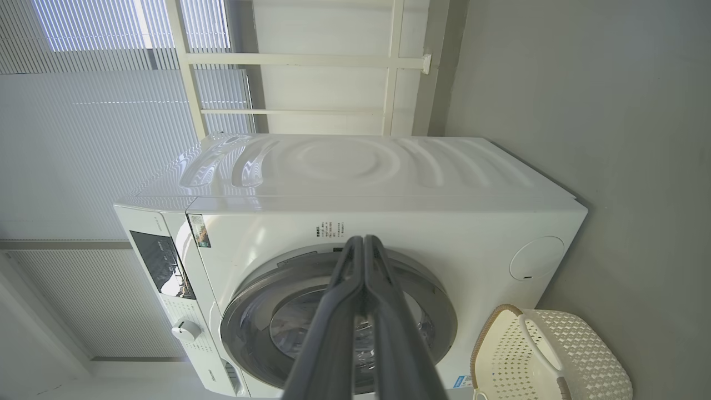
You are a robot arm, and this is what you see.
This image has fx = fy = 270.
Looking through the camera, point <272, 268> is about 429 mm away.
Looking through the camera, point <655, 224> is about 357 mm away.
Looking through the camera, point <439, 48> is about 917 mm away.
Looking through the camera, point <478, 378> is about 602 mm away.
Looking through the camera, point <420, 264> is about 450 mm away.
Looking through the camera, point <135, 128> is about 1083 mm away.
